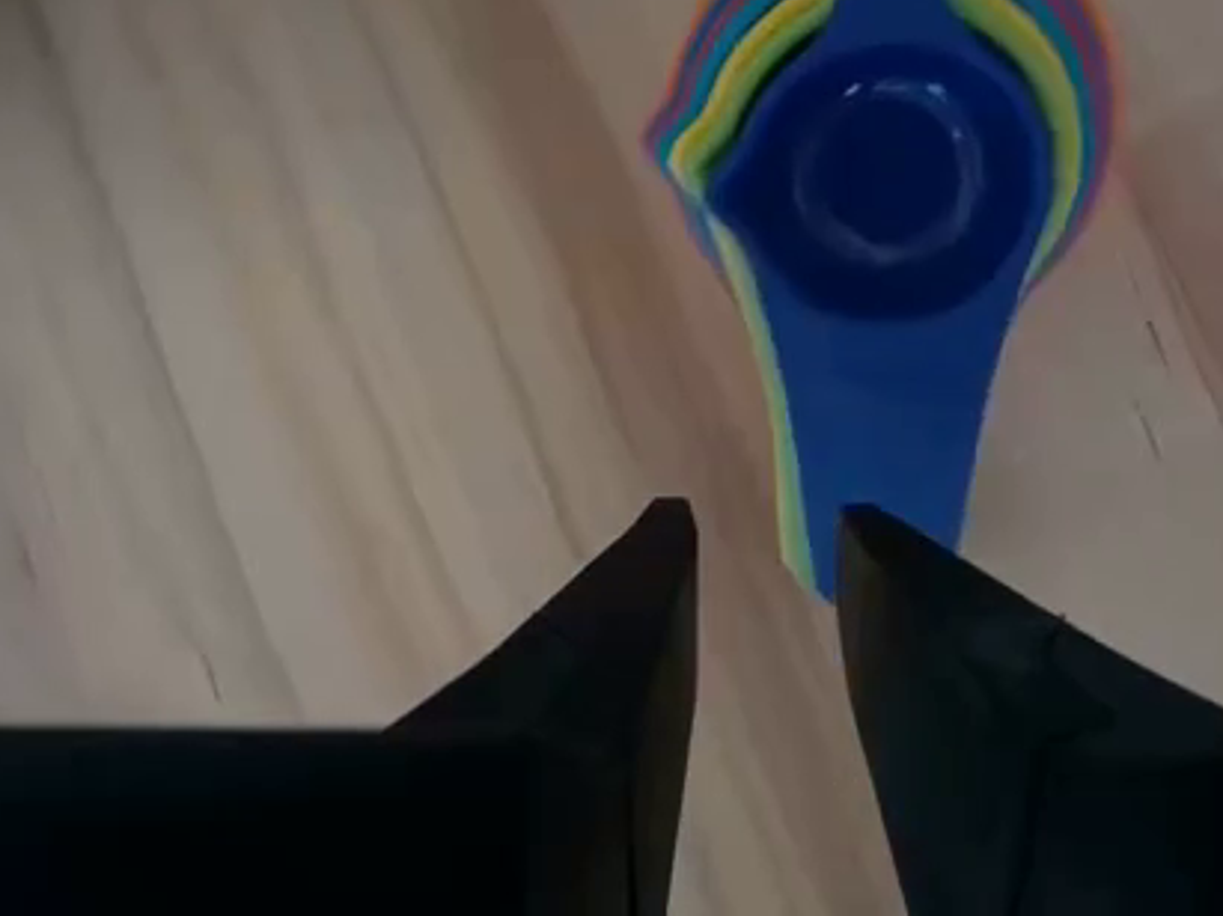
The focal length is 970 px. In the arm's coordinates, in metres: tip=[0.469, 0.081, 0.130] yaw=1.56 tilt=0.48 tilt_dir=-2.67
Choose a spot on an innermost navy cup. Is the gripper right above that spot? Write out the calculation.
Innermost navy cup: at (879, 185)
Where the gripper would land: (868, 506)
Gap right in the picture ≈ 0.007 m
Gap up in the picture ≈ 0.059 m
Picture right, in the arm's axes = (cos(yaw), sin(yaw)) = (cos(1.56), sin(1.56)) = (0.011, 1.000)
Picture up, in the arm's axes = (-sin(yaw), cos(yaw)) = (-1.000, 0.011)
Move = gap right × picture right + gap up × picture up = 0.007 × (0.011, 1.000) + 0.059 × (-1.000, 0.011) = (-0.059, 0.008) m
New position = tip + move = (0.469, 0.081) + (-0.059, 0.008) = (0.410, 0.089) m
Length of the move = √((-0.059)² + 0.008²) = 0.060 m
Lined up (within 0.02 m)? 0.060 ≥ 0.02, so no
